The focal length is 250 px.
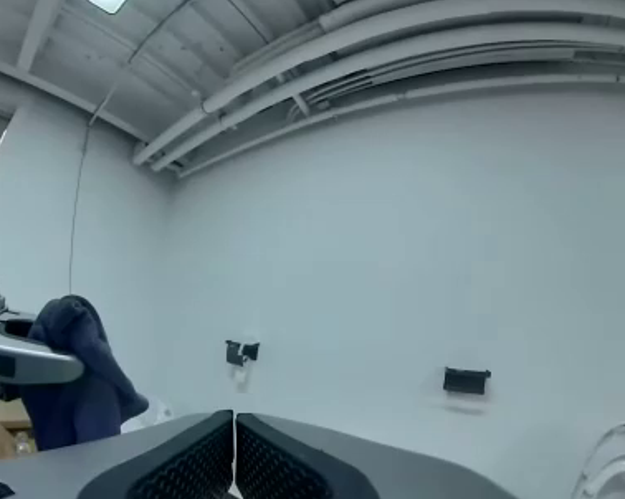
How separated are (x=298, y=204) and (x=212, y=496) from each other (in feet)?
4.960

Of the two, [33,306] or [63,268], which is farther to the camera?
[63,268]

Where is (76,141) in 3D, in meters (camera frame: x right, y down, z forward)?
(-1.666, -0.922, 1.300)

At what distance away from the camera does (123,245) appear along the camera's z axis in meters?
1.577

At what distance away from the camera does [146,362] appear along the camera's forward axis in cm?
155.8

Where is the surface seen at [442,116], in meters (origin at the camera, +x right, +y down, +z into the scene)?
(0.742, -0.739, 1.348)

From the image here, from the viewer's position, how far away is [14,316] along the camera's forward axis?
118 millimetres

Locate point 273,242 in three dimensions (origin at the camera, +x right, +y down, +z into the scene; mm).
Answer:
(-230, -48, 1506)

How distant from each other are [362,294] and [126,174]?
2010 millimetres

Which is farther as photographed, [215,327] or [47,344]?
[215,327]

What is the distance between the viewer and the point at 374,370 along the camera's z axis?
1074 mm

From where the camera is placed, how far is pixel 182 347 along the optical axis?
152.1 centimetres

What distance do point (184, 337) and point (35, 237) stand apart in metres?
1.266

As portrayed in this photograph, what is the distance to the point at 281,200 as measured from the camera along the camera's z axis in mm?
1581

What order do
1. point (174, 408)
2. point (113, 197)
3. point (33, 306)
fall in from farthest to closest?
point (113, 197) > point (174, 408) > point (33, 306)

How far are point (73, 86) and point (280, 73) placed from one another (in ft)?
4.746

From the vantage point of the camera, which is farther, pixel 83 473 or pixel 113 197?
pixel 113 197

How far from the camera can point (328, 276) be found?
130.9 centimetres

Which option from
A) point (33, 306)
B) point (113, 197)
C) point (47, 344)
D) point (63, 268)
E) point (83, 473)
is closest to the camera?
point (83, 473)

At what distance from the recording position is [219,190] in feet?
6.110

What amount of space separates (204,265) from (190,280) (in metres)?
0.164

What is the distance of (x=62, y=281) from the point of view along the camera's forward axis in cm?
109.2

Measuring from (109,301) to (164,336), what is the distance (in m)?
0.513
